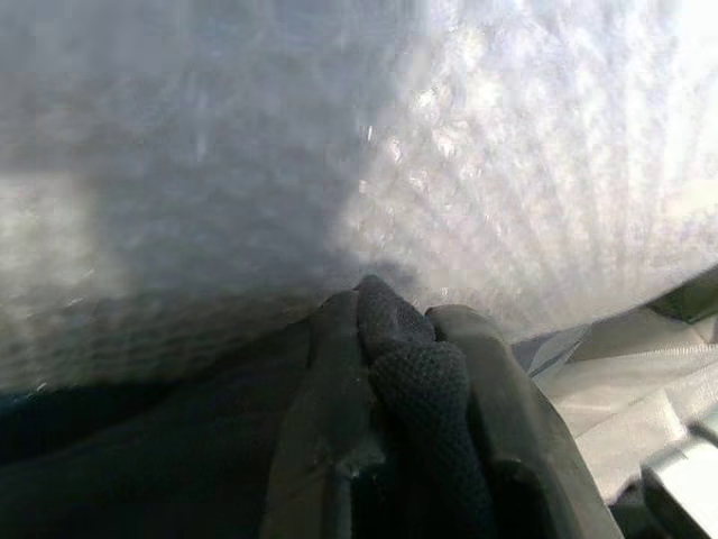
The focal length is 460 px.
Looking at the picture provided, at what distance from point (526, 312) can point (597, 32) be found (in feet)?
0.372

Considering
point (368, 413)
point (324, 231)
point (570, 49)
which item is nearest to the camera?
point (368, 413)

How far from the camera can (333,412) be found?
0.062 meters

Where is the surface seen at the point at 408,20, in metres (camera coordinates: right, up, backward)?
(0.007, 0.037, -0.069)

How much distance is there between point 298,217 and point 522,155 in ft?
0.161

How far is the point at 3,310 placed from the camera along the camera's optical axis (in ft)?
0.309

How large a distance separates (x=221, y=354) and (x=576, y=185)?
0.354 ft

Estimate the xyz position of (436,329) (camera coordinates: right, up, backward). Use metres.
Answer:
(0.013, -0.011, -0.080)

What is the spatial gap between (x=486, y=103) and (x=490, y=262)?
0.179ft

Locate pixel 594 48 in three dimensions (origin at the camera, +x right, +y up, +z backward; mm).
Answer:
(42, 39, -82)

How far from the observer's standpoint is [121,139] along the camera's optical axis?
2.76 inches

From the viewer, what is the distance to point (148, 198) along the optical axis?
81 millimetres

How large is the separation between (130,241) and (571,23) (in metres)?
0.089

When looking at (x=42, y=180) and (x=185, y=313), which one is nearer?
(x=42, y=180)

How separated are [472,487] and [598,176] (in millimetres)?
85

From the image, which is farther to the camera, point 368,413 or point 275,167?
point 275,167

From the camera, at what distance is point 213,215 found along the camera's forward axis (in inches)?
3.46

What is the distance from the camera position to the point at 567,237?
128 mm

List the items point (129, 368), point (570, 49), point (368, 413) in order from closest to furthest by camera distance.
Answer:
point (368, 413) → point (570, 49) → point (129, 368)

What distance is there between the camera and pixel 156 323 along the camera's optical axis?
0.388 ft

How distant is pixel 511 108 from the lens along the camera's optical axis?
0.285ft

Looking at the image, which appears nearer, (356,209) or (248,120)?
(248,120)

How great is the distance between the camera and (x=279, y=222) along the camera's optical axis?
0.095 meters
